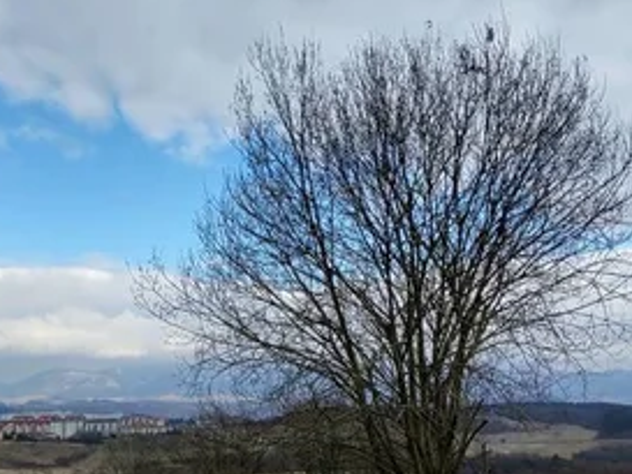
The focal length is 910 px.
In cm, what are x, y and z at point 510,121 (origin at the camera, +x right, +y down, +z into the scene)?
(216, -131, 1083)

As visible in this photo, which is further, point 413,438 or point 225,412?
point 225,412

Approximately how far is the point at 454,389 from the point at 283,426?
2.15 metres

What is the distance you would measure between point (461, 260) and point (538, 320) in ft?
3.78

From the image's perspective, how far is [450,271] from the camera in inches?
422

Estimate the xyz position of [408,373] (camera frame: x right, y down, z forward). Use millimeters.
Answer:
(1046, 1593, 10810)

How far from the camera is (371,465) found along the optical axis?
11.0 metres

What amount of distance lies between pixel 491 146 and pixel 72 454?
46.0 meters

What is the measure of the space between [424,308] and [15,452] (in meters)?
60.3

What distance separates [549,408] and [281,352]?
11.5 feet

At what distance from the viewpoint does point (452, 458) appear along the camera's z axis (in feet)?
34.9

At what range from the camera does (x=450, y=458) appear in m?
10.6

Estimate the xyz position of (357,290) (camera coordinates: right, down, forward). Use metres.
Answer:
(0.47, 0.64, 10.97)

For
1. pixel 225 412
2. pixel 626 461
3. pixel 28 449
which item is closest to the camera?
pixel 225 412

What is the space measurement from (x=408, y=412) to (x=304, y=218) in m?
2.60

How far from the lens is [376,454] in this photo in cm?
1074

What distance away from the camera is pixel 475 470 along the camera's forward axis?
451 inches

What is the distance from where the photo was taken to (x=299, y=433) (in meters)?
11.1

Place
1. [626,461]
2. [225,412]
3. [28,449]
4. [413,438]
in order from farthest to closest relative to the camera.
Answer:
[28,449], [626,461], [225,412], [413,438]

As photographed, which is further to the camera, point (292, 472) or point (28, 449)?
point (28, 449)

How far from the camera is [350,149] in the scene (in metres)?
11.0

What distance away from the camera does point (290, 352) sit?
439 inches

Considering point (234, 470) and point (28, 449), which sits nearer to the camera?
point (234, 470)
